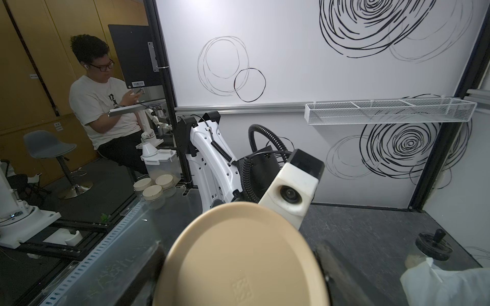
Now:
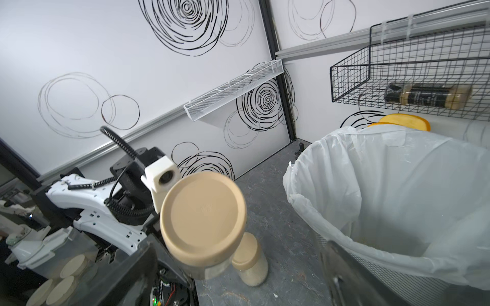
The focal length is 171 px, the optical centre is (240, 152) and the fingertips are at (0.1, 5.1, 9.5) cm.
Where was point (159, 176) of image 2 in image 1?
[285, 186]
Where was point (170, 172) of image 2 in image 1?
[299, 195]
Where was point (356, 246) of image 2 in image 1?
out of view
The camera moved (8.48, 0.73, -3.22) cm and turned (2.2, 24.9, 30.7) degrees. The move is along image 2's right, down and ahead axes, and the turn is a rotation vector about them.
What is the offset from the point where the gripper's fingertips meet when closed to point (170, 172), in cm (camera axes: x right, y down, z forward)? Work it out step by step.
Same point in image 1: (299, 195)
Lens distortion: small
Corrected for the turn = (299, 195) rotated by (-2.2, -24.9, -30.7) degrees = (240, 183)
Disparity in x = 240 − 170 = 70 px
Pixels from centre = 240 − 240 = 0 px
Depth = (focal length × move right − pixels from centre × move ahead) ÷ disparity = (171 × 8.48 − 0 × (-3.22)) ÷ 70 = (1450.08 − 0) ÷ 70 = 1450.08 ÷ 70 = 20.7 cm
Right of the camera = (x − centre x) × depth ÷ focal length = (170 − 240) × 20.7 ÷ 171 = -8.5 cm
Down from the camera = (y − centre y) × depth ÷ focal length = (172 − 152) × 20.7 ÷ 171 = 2.4 cm
From the fingertips = (right, down, depth) − fingertips = (-8.5, 2.4, 20.7) − (0.1, 5.1, 9.5) = (-8.6, -2.7, 11.2) cm
Would the fingertips close on that exact spot? no
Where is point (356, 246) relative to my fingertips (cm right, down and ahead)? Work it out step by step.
Same point in image 1: out of view, so can't triangulate
Depth by eye ≈ 19.8 cm
Right of the camera ≈ 13.5 cm
Down from the camera ≈ 10.2 cm
From the fingertips = (right, down, depth) − fingertips = (13.5, 10.2, 19.8) − (0.1, 5.1, 9.5) = (13.4, 5.1, 10.3) cm
Would the fingertips close on that exact spot? no
